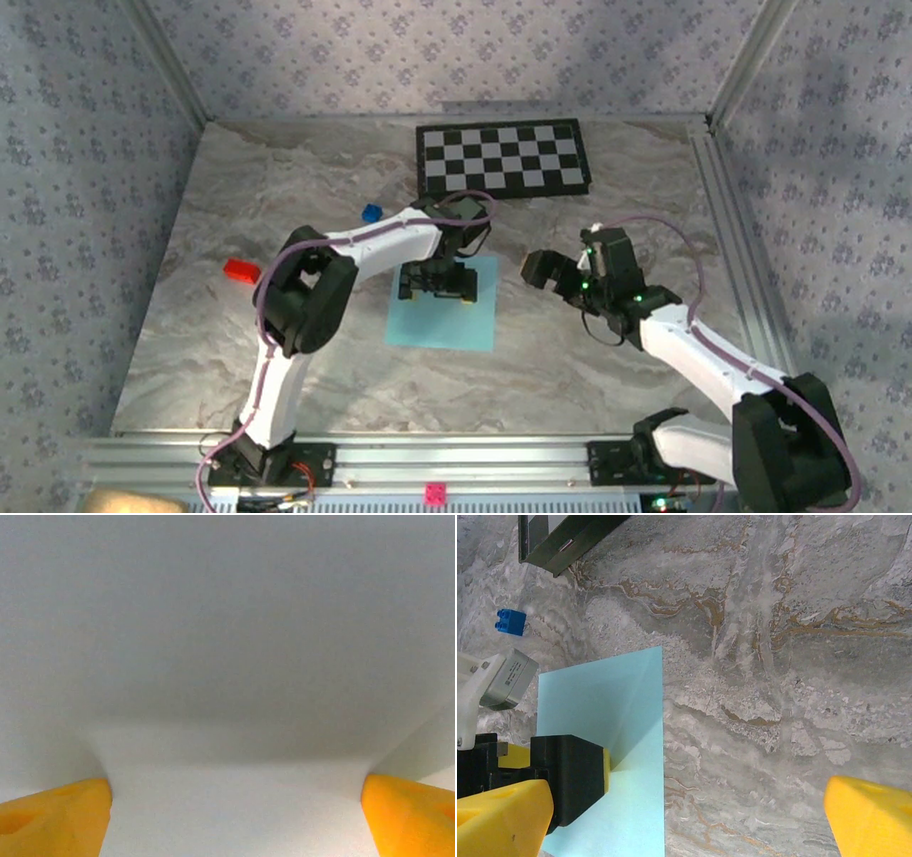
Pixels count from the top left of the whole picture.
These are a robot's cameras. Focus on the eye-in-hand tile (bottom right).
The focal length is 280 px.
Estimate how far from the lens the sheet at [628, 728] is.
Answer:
239 mm.
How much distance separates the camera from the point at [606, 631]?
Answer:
269 mm.
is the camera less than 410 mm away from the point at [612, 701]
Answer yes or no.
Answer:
Yes.
